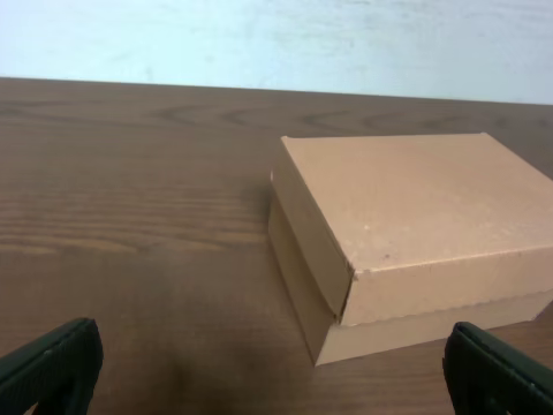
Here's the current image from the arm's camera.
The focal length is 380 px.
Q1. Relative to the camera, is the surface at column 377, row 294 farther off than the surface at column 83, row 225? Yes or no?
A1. no

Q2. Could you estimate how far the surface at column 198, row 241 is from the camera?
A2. 330 mm.

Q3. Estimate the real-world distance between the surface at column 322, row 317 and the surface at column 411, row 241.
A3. Straight line: 74 mm.

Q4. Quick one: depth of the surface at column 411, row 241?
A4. Somewhere near 211 mm.

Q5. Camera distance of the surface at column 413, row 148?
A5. Maybe 302 mm.

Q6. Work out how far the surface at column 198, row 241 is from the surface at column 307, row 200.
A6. About 129 mm, straight-line.

